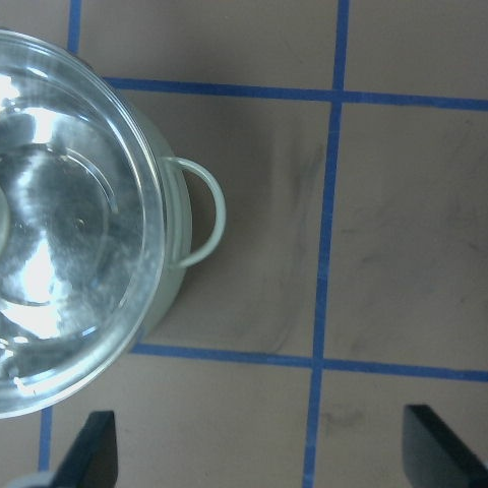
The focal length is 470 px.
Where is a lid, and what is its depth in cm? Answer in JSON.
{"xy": [29, 226], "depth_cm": 33.4}
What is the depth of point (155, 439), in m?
0.429
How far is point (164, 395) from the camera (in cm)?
42.8
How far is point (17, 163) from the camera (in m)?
0.336
